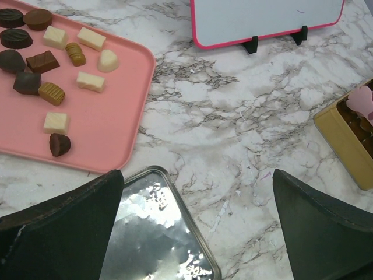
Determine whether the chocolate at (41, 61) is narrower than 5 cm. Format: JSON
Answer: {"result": true}
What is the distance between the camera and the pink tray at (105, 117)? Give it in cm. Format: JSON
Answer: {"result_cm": 35.8}
